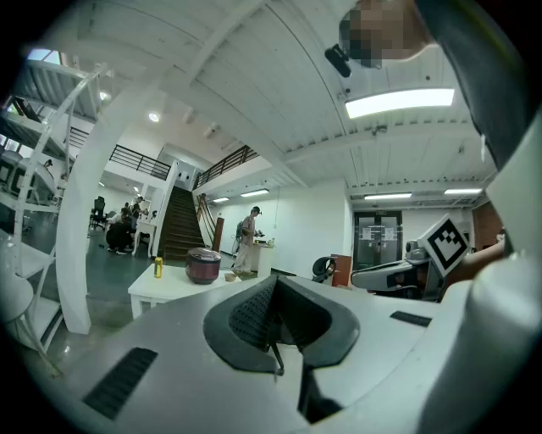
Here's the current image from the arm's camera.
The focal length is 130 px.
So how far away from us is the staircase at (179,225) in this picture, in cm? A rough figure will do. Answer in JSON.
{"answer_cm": 358}

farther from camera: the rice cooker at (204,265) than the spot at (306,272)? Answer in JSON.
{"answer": false}

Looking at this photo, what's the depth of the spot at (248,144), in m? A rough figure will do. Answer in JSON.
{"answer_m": 1.97}

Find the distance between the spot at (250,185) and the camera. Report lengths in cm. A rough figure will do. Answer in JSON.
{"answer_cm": 420}

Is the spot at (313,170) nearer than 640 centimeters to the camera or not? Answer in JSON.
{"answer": true}

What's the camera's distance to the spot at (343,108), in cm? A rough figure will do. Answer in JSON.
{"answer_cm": 126}

